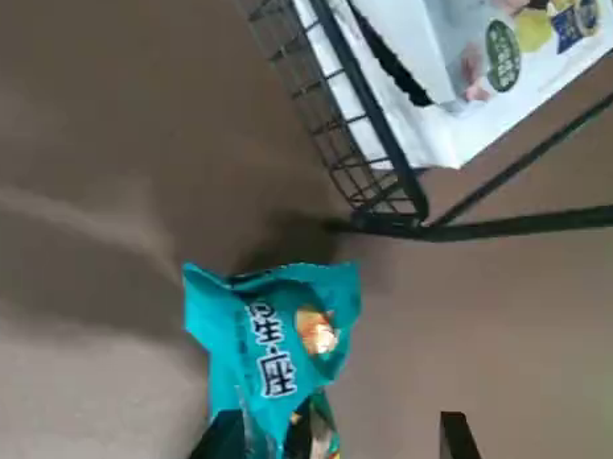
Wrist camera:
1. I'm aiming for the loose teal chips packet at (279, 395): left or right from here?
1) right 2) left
2
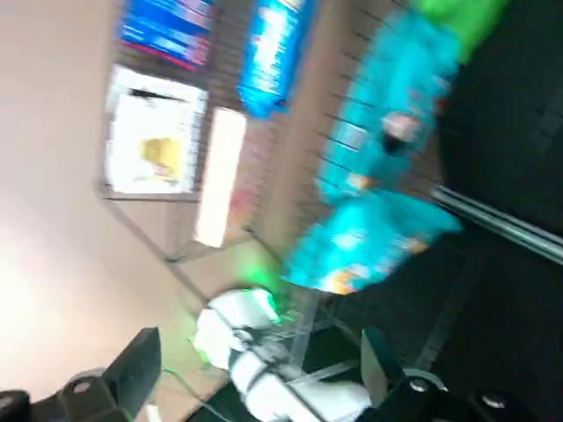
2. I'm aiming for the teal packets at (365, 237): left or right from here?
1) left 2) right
2
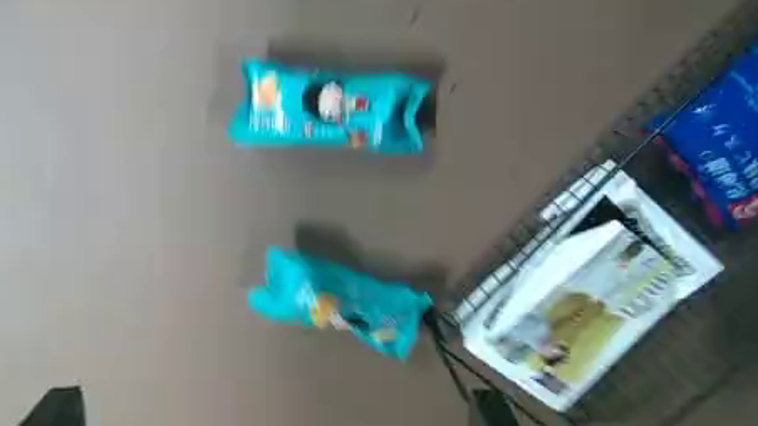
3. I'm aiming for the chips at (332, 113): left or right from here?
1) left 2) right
2
